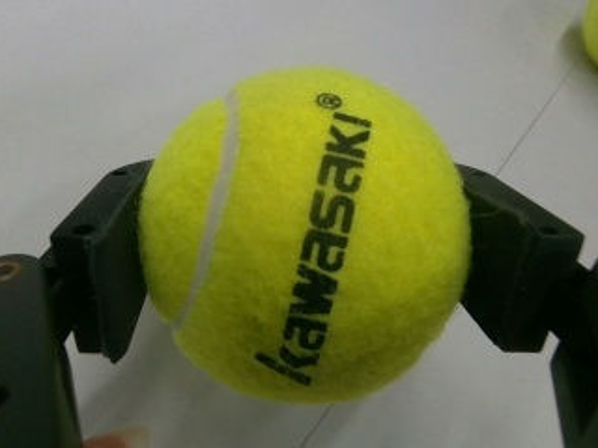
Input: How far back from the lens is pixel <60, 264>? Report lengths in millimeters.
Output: approx. 71 mm
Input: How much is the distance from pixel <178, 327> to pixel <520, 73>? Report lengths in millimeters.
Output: approx. 207 mm
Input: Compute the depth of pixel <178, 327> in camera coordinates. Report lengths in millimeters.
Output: approx. 79 mm
